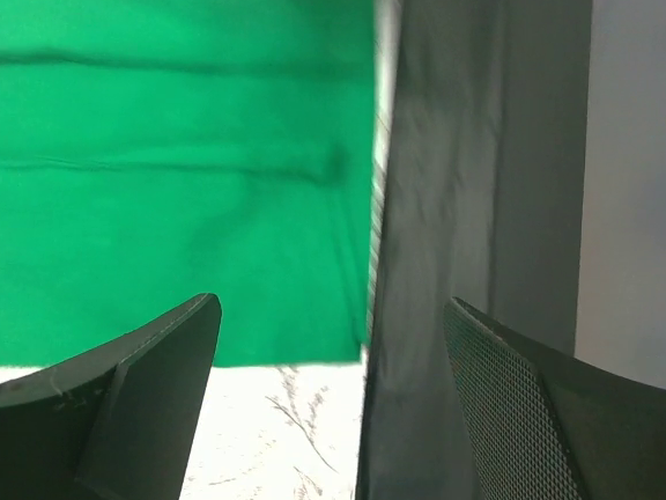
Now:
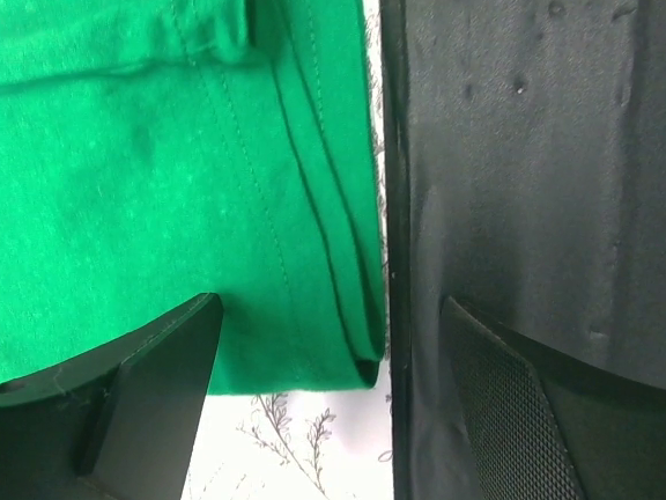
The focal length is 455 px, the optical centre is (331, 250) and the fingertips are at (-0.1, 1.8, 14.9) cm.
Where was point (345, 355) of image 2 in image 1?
[349, 340]
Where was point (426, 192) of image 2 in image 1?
[397, 259]
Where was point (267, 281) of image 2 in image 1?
[306, 295]
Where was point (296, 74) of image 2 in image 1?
[340, 191]
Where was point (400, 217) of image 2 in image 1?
[383, 271]
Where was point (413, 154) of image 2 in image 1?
[392, 238]
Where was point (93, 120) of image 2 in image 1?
[223, 194]
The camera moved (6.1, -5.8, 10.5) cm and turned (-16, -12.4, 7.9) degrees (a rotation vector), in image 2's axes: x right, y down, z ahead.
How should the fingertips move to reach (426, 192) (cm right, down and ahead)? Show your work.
In image 1: (397, 259)
Lens distortion: small
Corrected for the turn = (397, 259) rotated by (16, 12.4, -7.9) degrees = (499, 108)
Disparity in y = 108 − 192 = -84 px
Pixels from centre = 108 − 250 = -142 px
Depth = (focal length × move down − pixels from centre × move ahead) / disparity = (455 × (-5.8) − (-142) × 10.5) / (-84) = (-2639 − (-1491)) / (-84) = -1148 / (-84) = 13.7 cm
Right of the camera = (x − centre x) × depth / focal length = (426 − 331) × 13.7 / 455 = 2.9 cm
Down from the camera = (y − centre y) × depth / focal length = (192 − 250) × 13.7 / 455 = -1.7 cm
Offset = (right, down, depth) − fingertips = (2.9, -1.7, 13.7) − (-0.1, 1.8, 14.9) = (3.0, -3.5, -1.2) cm
Between the fingers? no
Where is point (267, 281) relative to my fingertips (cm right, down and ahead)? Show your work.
In image 1: (306, 295)
Lens distortion: small
Corrected for the turn = (306, 295) rotated by (16, 12.4, -7.9) degrees = (403, 163)
Disparity in x = 403 − 267 = 136 px
Pixels from centre = 403 − 331 = 72 px
Depth = (focal length × move right − pixels from centre × move ahead) / disparity = (455 × 6.1 − 72 × 10.5) / 136 = (2775.5 − 756) / 136 = 2019.5 / 136 = 14.8 cm
Right of the camera = (x − centre x) × depth / focal length = (267 − 331) × 14.8 / 455 = -2.1 cm
Down from the camera = (y − centre y) × depth / focal length = (281 − 250) × 14.8 / 455 = 1.0 cm
Offset = (right, down, depth) − fingertips = (-2.1, 1.0, 14.8) − (-0.1, 1.8, 14.9) = (-2.0, -0.8, -0.1) cm
Between the fingers? maybe
